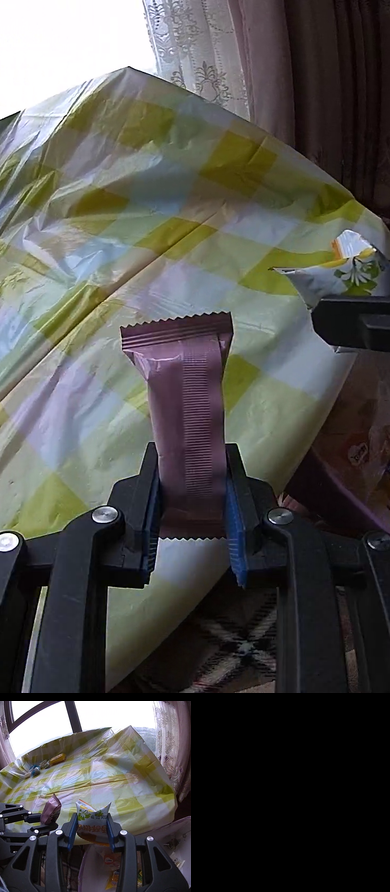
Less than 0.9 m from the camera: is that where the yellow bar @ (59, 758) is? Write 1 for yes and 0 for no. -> 1
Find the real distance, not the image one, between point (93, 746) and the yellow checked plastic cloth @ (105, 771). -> The distance is about 0.267 m.
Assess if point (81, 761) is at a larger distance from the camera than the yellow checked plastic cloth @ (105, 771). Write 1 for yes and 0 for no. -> 1
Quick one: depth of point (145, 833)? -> Maybe 0.164 m.
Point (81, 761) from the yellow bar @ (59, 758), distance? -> approx 0.186 m
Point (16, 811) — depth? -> It's roughly 0.123 m from the lens.
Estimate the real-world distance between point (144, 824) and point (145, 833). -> About 0.038 m.
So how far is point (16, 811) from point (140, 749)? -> Somewhere around 0.356 m.
